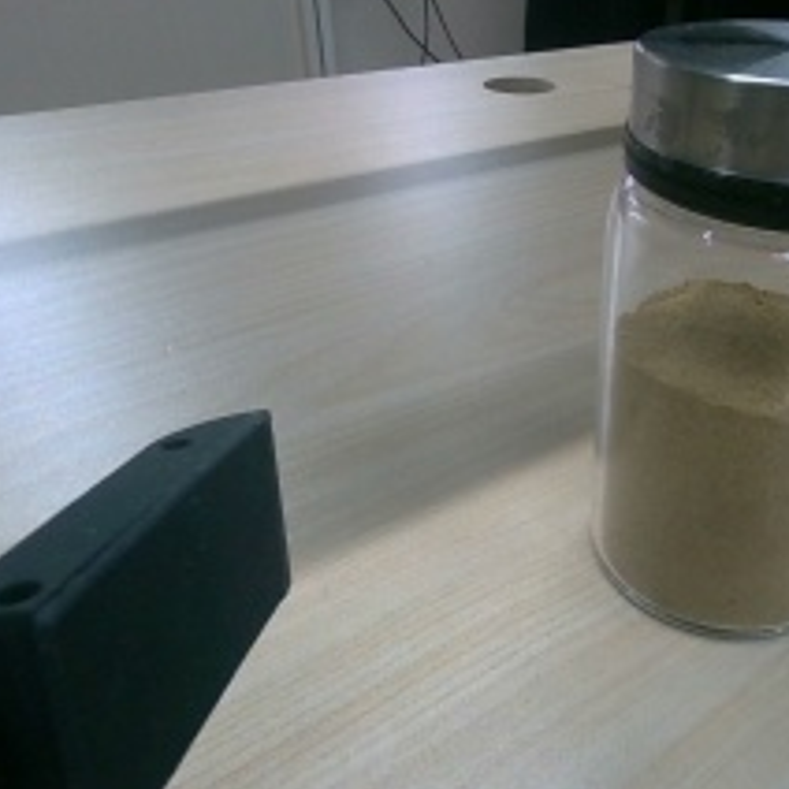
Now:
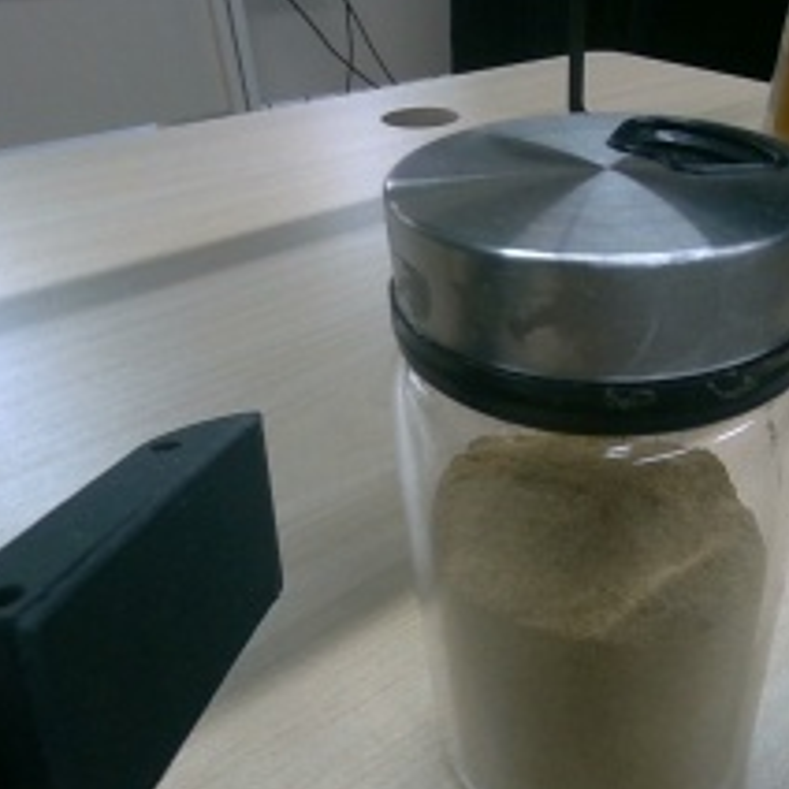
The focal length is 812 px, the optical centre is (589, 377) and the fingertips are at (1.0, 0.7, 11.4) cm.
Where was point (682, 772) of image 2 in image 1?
out of view
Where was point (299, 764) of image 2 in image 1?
[477, 561]
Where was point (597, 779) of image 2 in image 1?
[745, 556]
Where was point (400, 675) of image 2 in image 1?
[552, 507]
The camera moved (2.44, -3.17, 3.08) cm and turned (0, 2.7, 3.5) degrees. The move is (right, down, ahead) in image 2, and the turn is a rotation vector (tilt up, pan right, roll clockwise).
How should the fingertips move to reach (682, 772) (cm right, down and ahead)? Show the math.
Match in image 1: out of view, so can't triangulate
Estimated depth ≈ 14.5 cm
Right of the camera = (x - centre x) · depth / focal length = (682 - 589) · 14.5 / 812 = 1.7 cm
Down from the camera = (y - centre y) · depth / focal length = (772 - 377) · 14.5 / 812 = 7.1 cm
Offset = (right, down, depth) - fingertips = (1.7, 7.1, 14.5) - (1.0, 0.7, 11.4) = (0.7, 6.4, 3.1) cm
Between the fingers? no
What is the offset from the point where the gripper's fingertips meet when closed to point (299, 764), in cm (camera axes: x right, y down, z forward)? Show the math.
Match in image 1: (477, 561)
Lens distortion: small
Without the rotation = (477, 561) rotated by (0, -2.7, -3.5) degrees = (449, 570)
Shift in y = 570 - 764 = -194 px
Pixels from centre = 570 - 377 = 193 px
Depth = (focal length · move down - pixels from centre · move ahead) / shift = (812 · (-3.17) - 193 · 3.08) / (-194) = (-2574.04 - 594.44) / (-194) = -3168.48 / (-194) = 16.3 cm
Right of the camera ≈ -5.9 cm
Down from the camera ≈ 7.9 cm
Offset = (right, down, depth) - fingertips = (-5.9, 7.9, 16.3) - (1.0, 0.7, 11.4) = (-6.9, 7.2, 4.9) cm
Between the fingers? no
